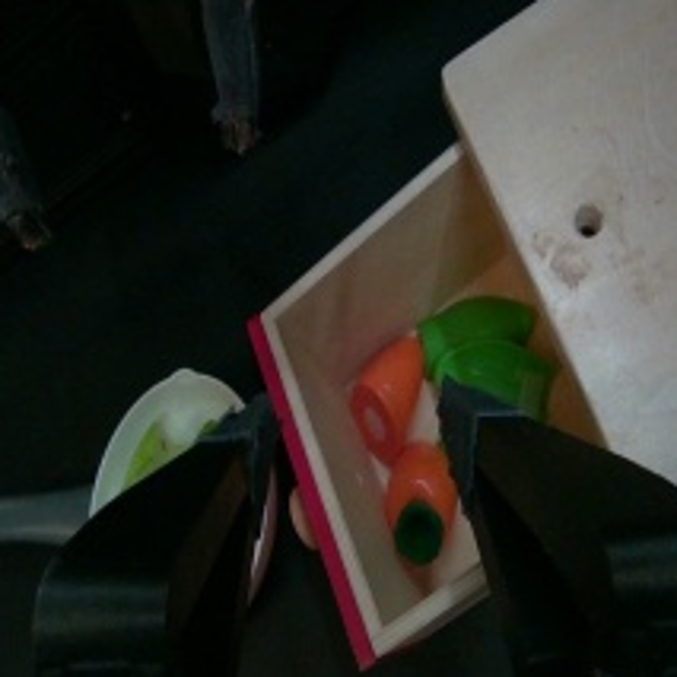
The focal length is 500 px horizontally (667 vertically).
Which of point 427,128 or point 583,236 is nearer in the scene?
point 583,236

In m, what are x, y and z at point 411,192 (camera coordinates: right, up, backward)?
(0.030, 0.044, -0.204)

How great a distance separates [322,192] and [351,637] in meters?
0.227

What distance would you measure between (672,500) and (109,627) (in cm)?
8.7

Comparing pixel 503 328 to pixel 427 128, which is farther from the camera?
pixel 427 128

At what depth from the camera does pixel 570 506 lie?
0.081 meters

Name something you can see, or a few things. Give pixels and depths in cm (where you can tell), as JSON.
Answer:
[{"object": "drawer", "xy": [322, 392]}, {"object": "orange carrot", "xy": [424, 506], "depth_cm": 21.4}, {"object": "green toy", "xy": [491, 344], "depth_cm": 24.4}, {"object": "pale wooden cabinet", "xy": [608, 138], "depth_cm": 16.6}, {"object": "green bowl", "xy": [160, 443], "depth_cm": 28.8}]

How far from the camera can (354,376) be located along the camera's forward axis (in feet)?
0.892

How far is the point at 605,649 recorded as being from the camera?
0.073 metres

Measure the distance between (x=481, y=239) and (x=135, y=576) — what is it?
0.208 metres

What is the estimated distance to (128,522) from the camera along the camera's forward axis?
0.082m

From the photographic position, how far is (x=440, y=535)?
0.210 meters

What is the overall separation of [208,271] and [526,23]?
0.233 m

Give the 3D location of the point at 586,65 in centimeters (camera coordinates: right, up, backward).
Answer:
(8.7, 7.2, -17.6)

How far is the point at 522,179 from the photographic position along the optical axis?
17.1cm

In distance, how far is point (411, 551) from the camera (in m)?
0.212

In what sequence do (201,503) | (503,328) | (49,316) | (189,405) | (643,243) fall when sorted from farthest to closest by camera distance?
(49,316) → (189,405) → (503,328) → (643,243) → (201,503)

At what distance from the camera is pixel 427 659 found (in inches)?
9.36
